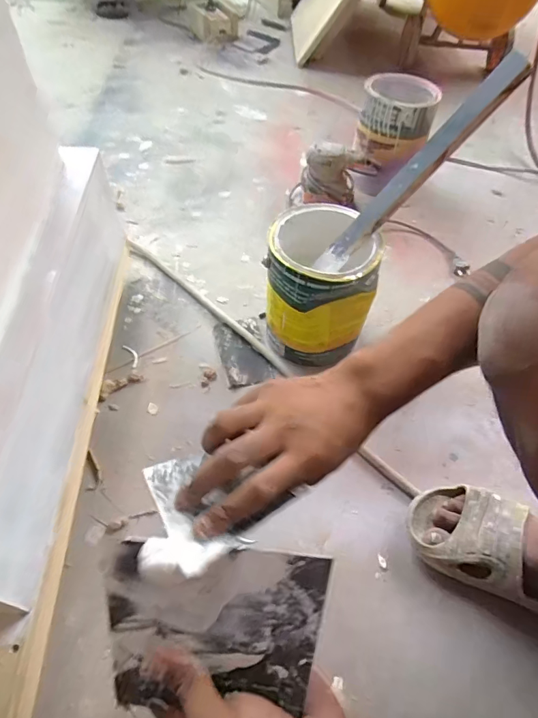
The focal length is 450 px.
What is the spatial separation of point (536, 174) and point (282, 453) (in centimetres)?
117.9

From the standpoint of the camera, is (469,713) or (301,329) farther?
(301,329)

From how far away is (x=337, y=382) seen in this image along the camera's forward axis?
0.364m

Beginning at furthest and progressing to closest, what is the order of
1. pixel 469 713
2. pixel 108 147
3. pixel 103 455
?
pixel 108 147 → pixel 103 455 → pixel 469 713

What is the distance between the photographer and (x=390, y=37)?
176.2 cm

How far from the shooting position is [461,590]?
54.1 centimetres

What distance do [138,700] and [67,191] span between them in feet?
1.895

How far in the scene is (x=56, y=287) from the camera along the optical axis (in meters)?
0.554

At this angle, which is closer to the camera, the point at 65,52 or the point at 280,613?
the point at 280,613

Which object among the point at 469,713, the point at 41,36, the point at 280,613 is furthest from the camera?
the point at 41,36

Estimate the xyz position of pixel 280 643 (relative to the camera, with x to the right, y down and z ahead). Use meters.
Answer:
(0.007, 0.174, 0.270)

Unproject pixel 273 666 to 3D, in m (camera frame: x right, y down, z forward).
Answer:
(0.003, 0.188, 0.270)

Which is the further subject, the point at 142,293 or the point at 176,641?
the point at 142,293

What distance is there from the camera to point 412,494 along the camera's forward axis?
61.2 cm

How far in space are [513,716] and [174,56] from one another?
1.747 m

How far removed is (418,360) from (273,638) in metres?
0.231

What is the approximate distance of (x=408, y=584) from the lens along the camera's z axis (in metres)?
0.548

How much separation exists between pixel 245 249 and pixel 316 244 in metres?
0.158

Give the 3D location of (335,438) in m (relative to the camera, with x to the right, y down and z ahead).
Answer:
(0.050, 0.059, 0.332)

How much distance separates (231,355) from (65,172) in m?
0.352

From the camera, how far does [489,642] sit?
51.1 cm

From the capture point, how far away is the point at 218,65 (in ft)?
4.708

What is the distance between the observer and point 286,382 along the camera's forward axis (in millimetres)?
359
